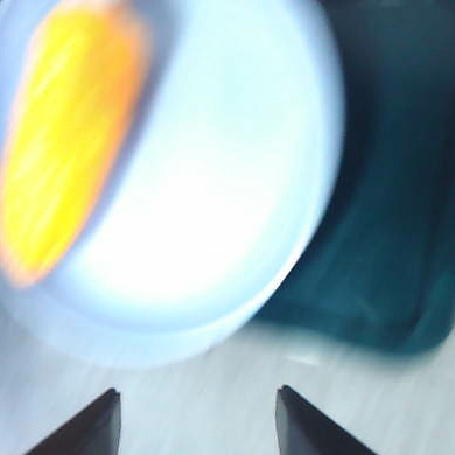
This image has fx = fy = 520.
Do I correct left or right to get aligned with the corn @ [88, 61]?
left
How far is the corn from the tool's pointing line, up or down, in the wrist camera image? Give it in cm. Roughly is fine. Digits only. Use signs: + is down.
-8
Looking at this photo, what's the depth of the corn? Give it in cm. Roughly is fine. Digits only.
22
